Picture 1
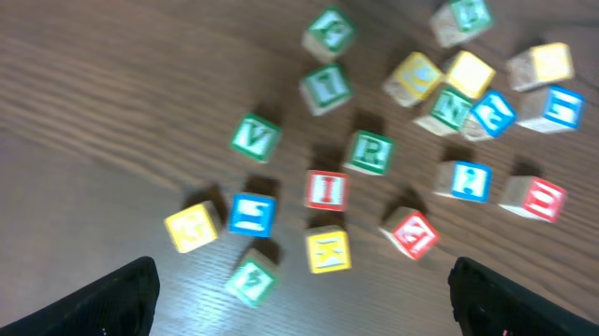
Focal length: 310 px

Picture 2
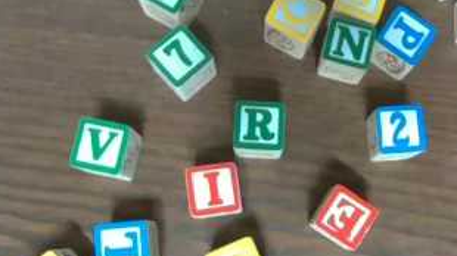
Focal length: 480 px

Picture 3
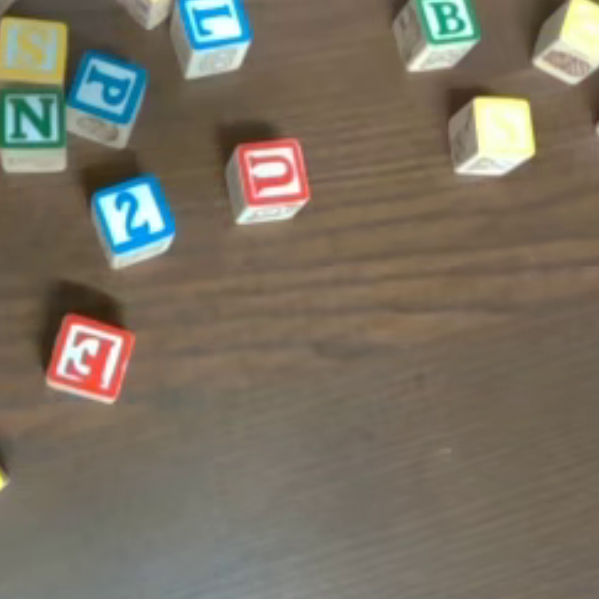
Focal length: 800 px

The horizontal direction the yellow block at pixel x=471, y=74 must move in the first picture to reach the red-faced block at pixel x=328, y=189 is left.
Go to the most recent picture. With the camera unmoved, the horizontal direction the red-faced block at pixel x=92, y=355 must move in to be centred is right.
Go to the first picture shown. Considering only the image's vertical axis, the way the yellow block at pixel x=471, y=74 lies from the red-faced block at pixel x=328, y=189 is up.
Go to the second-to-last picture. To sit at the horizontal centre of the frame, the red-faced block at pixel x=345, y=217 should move left.
